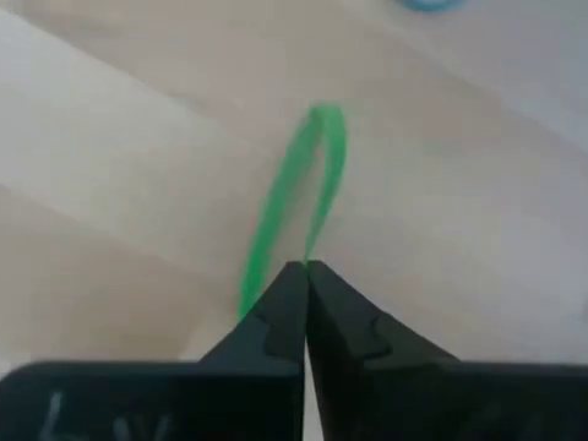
The point at 562,261 lies at roughly 132 mm from the camera.
The point at 346,226 and the point at 564,201 sit about 70 mm from each other.
The distance from the camera to the point at 346,226 comes out to 122 mm.
The point at 359,37 is at a depth of 118 mm.
Looking through the camera, the point at 22,354 is about 112 mm away.
In this image, the depth of the point at 205,129 is roughly 114 mm.
The range from the camera to the point at 564,201 is 130 mm.
The camera depth at the point at 529,359 is 133 mm.
